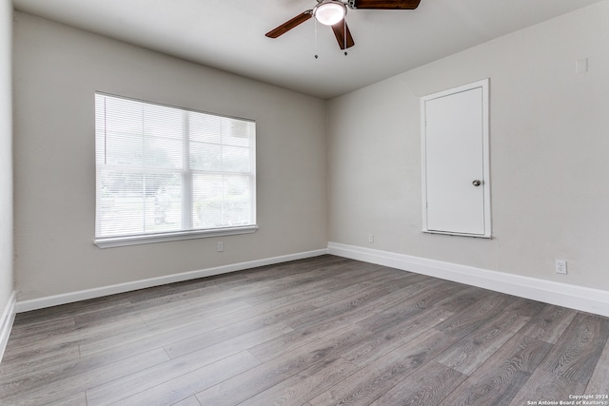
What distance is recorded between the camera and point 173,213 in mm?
3391

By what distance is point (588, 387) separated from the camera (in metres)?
1.50

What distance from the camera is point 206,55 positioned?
3348 millimetres

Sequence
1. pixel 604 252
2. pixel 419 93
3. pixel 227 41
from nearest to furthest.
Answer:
pixel 604 252 → pixel 227 41 → pixel 419 93

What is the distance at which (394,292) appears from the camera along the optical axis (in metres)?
2.99

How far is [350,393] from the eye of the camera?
1.47 metres

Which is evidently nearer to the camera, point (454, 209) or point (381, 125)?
point (454, 209)

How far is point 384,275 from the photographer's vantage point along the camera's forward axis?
3625mm

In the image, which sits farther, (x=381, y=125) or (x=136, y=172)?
(x=381, y=125)

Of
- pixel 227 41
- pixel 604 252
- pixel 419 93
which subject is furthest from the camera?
pixel 419 93

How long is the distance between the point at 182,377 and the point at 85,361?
0.70 metres

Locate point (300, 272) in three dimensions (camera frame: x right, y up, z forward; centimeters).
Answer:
(-6, -93, 380)

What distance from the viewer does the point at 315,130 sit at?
4836 millimetres

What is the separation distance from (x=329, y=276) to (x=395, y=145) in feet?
6.58

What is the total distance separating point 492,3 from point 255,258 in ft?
12.4

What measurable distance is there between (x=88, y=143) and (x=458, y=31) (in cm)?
387

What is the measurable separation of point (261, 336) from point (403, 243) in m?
2.51

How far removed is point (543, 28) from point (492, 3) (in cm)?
72

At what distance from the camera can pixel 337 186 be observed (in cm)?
486

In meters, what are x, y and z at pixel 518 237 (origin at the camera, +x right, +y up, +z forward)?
(2.17, -0.35, 2.90)

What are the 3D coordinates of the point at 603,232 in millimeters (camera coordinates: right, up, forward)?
(2559, -252, 2441)

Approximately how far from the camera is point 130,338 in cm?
207
